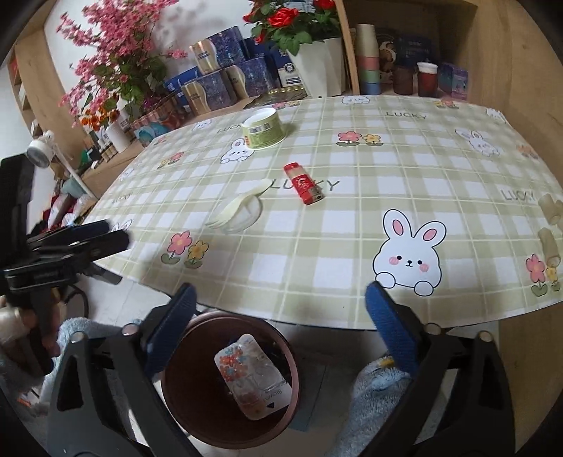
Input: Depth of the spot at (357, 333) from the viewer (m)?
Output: 0.56 meters
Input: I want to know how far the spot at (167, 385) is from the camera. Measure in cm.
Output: 28 centimeters
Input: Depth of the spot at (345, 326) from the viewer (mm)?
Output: 159 millimeters
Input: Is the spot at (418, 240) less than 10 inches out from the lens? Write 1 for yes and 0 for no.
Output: 1
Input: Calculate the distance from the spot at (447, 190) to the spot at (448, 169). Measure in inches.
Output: 2 inches
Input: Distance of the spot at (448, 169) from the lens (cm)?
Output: 24 centimeters
